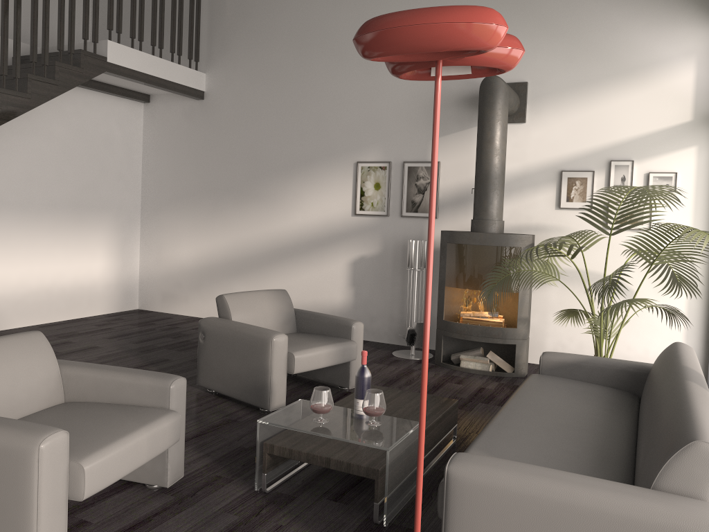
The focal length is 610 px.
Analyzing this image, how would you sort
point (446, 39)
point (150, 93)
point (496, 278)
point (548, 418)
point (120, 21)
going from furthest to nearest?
point (150, 93)
point (120, 21)
point (496, 278)
point (548, 418)
point (446, 39)

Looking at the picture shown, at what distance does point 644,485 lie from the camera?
200 cm

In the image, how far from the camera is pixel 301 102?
22.7ft

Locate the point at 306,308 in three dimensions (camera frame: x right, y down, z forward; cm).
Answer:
(-55, 75, 695)

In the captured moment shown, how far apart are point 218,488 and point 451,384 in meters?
2.49

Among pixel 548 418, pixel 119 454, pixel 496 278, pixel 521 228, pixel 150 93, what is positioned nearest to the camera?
pixel 119 454

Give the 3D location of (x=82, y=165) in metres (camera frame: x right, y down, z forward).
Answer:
(-3.17, -0.90, 7.16)

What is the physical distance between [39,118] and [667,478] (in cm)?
677

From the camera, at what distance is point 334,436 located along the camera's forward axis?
2744 mm

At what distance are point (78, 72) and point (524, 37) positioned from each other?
4.28 metres

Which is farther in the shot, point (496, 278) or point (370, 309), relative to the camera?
point (370, 309)

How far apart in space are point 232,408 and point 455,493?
246 cm

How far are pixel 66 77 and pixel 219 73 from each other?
6.67ft

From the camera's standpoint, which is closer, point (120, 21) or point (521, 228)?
point (521, 228)

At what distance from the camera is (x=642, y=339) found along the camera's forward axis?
545 cm

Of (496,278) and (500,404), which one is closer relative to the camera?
(500,404)

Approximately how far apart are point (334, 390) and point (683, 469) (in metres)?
3.09

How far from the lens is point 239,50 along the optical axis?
7.28 m

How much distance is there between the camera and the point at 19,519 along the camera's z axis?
2.10 metres

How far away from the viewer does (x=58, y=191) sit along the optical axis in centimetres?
689

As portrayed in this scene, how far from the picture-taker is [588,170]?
562 cm

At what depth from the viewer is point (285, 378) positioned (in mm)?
4109

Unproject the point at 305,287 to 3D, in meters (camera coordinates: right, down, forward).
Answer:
(-0.55, 0.52, 6.95)
